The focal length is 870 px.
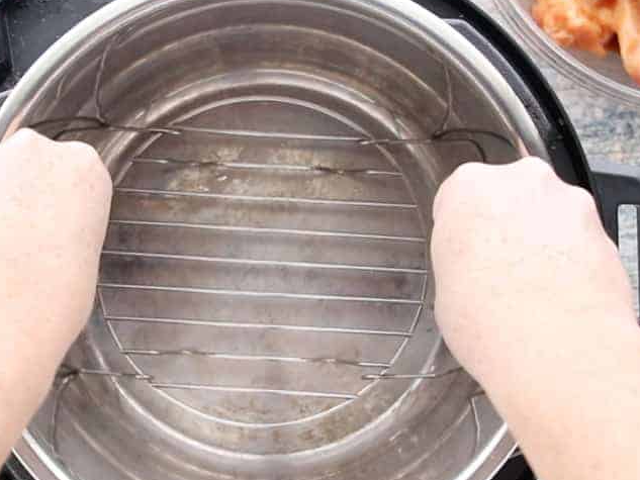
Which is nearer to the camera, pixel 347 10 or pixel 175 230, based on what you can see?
pixel 347 10

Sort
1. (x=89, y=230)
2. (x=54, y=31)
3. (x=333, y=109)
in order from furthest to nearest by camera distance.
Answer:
1. (x=333, y=109)
2. (x=54, y=31)
3. (x=89, y=230)

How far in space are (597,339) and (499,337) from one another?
40 millimetres

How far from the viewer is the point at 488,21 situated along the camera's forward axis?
1.65 feet

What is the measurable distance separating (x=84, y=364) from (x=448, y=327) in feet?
0.85

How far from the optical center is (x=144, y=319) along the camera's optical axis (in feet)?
1.87

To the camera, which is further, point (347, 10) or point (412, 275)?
point (412, 275)

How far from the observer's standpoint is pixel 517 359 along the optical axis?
1.10 ft

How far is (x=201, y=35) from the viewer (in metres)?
0.52

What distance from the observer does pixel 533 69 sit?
493mm

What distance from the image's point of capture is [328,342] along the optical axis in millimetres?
576

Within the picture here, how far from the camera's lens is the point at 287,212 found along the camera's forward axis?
59cm

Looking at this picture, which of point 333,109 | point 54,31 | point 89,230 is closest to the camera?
point 89,230

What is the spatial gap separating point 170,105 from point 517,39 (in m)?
0.23

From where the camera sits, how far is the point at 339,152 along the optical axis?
59 centimetres

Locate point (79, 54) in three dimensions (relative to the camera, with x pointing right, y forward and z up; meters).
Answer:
(-0.12, 0.44, 0.09)

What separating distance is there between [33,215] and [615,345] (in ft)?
0.81

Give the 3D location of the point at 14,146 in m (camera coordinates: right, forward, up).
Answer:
(-0.14, 0.40, 0.04)

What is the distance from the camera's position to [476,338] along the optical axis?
36 centimetres

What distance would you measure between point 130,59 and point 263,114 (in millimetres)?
111

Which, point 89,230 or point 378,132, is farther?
point 378,132

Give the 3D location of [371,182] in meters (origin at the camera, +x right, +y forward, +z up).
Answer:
(0.03, 0.59, 0.04)

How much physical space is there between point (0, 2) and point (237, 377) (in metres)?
0.27
